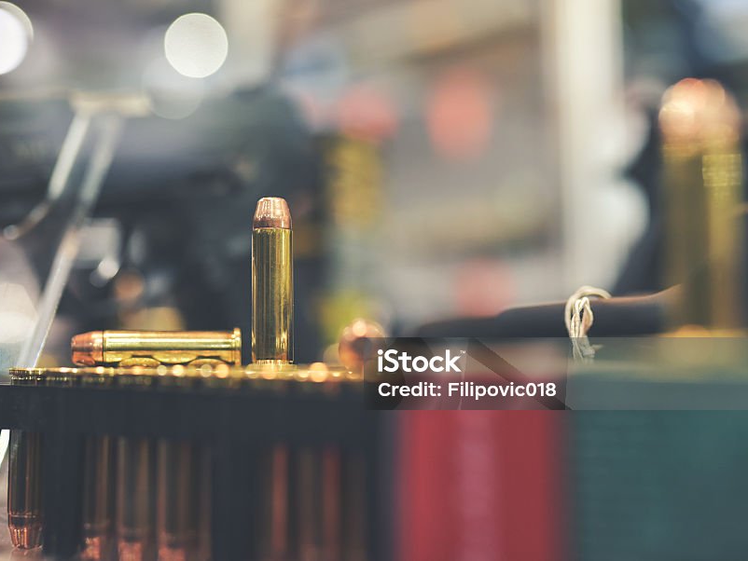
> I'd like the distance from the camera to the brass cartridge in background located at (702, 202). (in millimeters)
164 millimeters
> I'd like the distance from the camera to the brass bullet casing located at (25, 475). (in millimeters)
220 millimeters
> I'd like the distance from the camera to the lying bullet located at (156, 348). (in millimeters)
225 millimeters
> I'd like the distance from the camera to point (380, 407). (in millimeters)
179 millimeters
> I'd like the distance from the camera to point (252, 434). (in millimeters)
187 millimeters
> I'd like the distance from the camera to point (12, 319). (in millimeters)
333 millimeters
